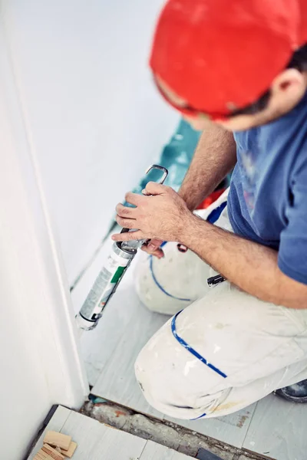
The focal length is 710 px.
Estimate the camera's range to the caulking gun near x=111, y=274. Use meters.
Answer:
1.29 m
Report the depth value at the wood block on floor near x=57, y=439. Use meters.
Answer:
1.29 m
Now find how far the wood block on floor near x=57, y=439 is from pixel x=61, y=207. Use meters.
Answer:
0.46 m
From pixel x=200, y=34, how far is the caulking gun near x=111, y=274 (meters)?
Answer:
0.52 m
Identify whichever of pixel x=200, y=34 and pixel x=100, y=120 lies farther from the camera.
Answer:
Pixel x=100, y=120
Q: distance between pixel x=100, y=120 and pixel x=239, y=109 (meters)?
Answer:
0.65 m
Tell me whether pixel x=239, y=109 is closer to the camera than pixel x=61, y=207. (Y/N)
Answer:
Y
